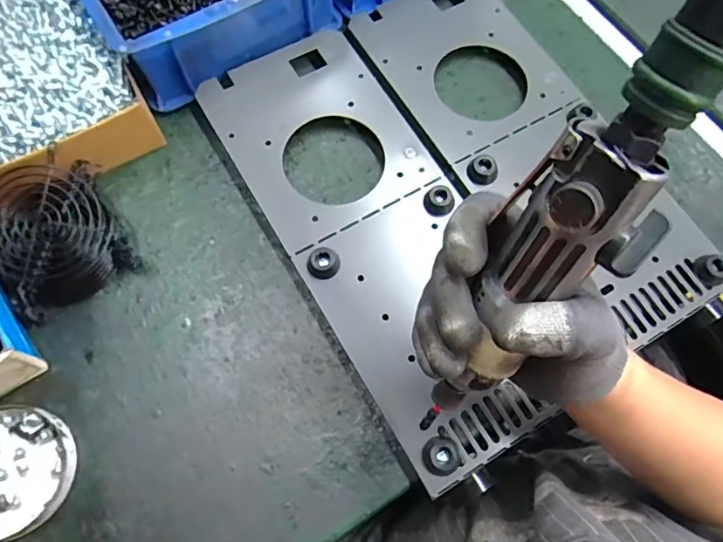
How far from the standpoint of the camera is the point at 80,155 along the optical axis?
1.344 feet

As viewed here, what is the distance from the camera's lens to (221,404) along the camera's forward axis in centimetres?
38.5

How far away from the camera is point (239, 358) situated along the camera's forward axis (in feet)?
1.295

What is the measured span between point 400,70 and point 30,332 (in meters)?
0.377

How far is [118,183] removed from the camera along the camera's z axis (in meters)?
0.451

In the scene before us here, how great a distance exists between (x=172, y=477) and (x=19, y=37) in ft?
1.234

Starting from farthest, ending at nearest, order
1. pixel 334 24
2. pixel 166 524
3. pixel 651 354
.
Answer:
1. pixel 651 354
2. pixel 334 24
3. pixel 166 524

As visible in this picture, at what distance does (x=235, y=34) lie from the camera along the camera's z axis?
452 mm

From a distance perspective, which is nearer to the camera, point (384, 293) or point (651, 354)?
point (384, 293)

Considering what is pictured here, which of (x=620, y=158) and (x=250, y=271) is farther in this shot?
(x=250, y=271)

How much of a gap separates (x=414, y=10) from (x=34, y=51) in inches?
13.20

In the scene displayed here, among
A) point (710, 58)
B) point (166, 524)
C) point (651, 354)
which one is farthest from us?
point (651, 354)

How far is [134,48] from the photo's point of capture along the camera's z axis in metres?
0.400

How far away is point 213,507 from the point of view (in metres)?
0.363

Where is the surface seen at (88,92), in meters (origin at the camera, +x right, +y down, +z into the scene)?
(-0.213, -0.140, 0.412)

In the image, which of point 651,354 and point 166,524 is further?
point 651,354

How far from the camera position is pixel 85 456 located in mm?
374

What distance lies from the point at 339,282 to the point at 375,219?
0.207 feet

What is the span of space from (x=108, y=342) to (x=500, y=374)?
301mm

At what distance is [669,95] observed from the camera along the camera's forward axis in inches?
6.28

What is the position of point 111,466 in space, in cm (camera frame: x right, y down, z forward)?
(-17.5, 13.8, 37.0)

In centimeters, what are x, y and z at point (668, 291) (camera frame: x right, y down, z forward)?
(24.6, 1.7, 40.3)

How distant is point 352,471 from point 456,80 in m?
0.363
